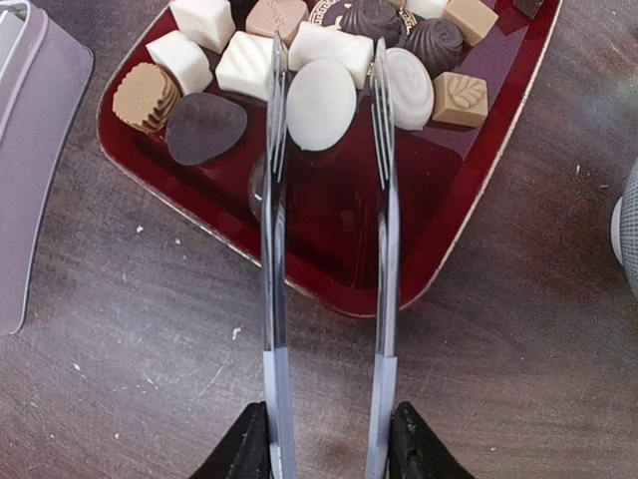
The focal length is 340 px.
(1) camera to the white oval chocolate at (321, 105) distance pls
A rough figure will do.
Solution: 0.12 meters.
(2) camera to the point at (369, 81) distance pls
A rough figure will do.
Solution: 0.14 meters.
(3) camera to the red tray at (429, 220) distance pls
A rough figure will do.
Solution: 0.15 meters.
